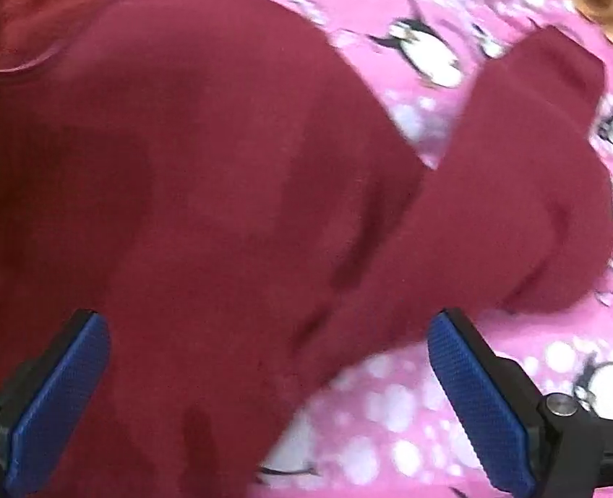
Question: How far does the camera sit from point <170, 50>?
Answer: 18.1 centimeters

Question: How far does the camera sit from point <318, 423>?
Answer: 17.1 centimeters

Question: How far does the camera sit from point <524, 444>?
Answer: 6.9 centimeters

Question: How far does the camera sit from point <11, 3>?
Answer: 18.1 centimeters

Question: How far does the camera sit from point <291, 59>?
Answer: 19.2 centimeters

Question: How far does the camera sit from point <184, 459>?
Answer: 14.2 centimeters

